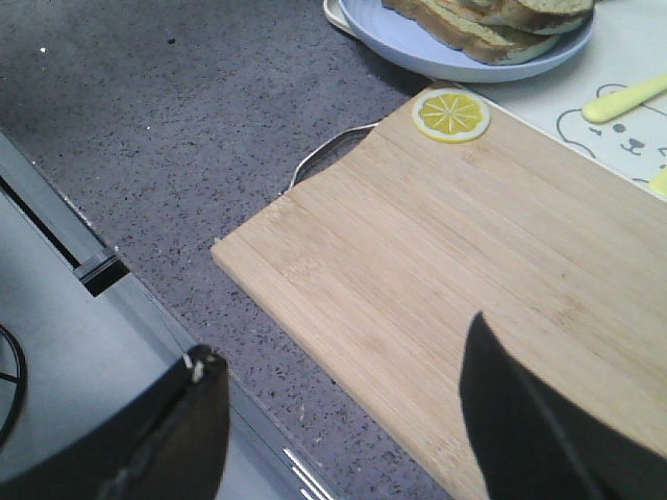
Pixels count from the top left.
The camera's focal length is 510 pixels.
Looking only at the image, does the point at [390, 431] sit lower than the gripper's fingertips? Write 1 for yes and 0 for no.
1.
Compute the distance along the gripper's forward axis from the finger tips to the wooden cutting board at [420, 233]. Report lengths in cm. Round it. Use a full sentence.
Ignoring sideways offset, the wooden cutting board is ahead of the fingertips along the tool axis by 22 centimetres.
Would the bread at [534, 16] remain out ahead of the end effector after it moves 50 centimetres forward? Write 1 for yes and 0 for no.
0
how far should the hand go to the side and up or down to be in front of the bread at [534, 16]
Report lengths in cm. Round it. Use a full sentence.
Lining the jaws up with the bread at [534, 16] requires a translation of 15 centimetres right and 9 centimetres up.
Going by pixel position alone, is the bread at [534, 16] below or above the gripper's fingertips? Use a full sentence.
In the picture, the bread at [534, 16] is above the gripper's fingertips.
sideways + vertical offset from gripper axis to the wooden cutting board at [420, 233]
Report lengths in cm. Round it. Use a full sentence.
To line the gripper up with the wooden cutting board at [420, 233] in its own frame, it should move 5 centimetres right and 4 centimetres down.
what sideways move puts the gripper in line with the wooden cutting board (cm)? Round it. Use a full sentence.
Relative to the jaws, the side-to-side position of the wooden cutting board is 5 centimetres right.
